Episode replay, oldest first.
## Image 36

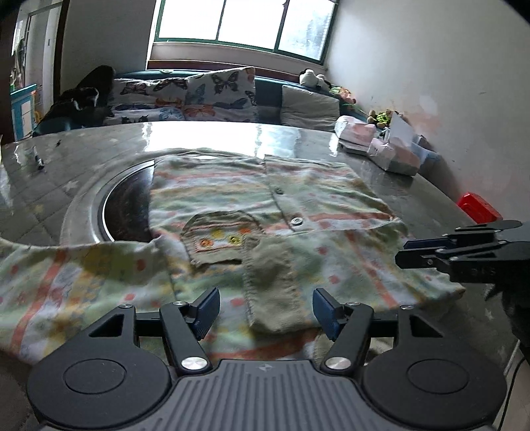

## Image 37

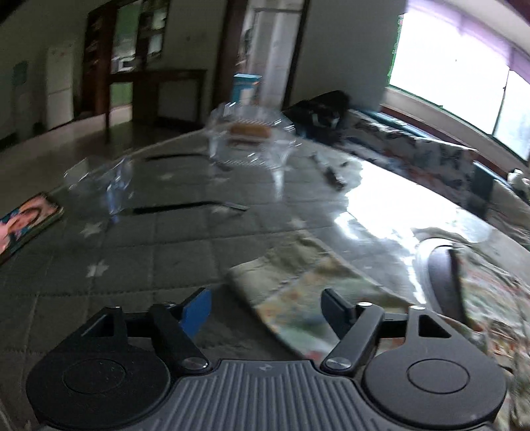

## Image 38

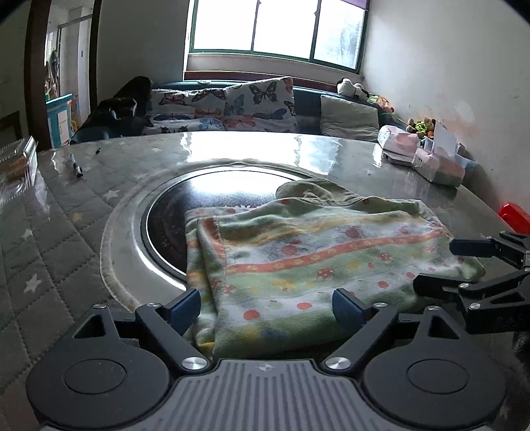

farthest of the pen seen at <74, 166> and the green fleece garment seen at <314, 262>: The pen.
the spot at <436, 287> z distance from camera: 15 centimeters.
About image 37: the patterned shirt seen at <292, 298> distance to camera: 19 centimeters.
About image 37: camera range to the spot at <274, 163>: 40 centimeters.
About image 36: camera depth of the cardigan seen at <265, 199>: 31 centimeters.
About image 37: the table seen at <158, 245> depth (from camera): 21 centimeters.
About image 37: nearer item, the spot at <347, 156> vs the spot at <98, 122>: The spot at <347, 156>.
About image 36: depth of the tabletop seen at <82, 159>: 31 centimeters.
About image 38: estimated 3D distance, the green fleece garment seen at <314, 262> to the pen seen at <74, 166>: 42 centimeters.
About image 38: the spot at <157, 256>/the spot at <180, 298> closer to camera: The spot at <180, 298>.
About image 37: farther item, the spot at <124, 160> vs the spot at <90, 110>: The spot at <90, 110>.
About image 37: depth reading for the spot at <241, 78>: 275 centimeters.
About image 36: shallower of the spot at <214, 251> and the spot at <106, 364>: The spot at <106, 364>.
